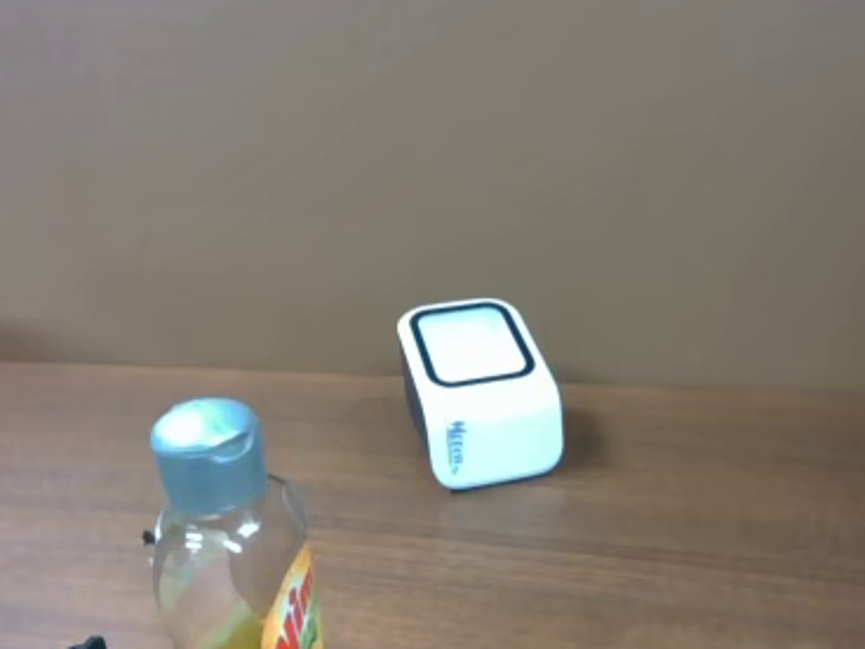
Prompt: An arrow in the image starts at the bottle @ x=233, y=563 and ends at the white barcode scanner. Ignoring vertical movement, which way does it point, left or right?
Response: right

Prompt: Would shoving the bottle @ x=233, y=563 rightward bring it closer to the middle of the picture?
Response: yes

